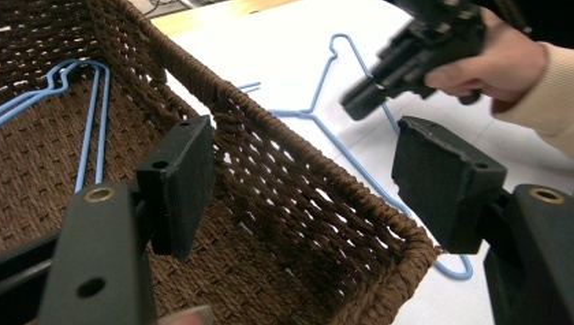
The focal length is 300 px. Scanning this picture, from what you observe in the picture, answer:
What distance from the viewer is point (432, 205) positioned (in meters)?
0.093

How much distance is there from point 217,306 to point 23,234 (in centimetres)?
15.4

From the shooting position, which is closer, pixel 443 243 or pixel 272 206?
pixel 443 243

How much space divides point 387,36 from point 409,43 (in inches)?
10.00

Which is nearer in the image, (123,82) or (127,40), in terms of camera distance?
(127,40)

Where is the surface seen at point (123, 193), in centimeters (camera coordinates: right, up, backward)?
(-4.1, -0.8, -7.3)

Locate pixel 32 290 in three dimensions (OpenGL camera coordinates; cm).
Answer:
(-5.4, -2.7, -6.3)

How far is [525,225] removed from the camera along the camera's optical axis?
0.064m

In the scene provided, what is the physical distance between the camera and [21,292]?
6.1cm

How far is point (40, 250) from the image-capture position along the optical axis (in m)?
0.065

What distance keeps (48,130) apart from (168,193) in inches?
11.21

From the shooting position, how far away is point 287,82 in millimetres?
387

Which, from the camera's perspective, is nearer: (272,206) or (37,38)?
(272,206)

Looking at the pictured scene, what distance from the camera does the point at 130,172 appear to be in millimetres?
261

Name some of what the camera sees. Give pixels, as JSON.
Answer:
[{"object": "hanger", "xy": [309, 114]}]

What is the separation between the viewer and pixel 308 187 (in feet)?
0.540

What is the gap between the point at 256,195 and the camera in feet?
0.673
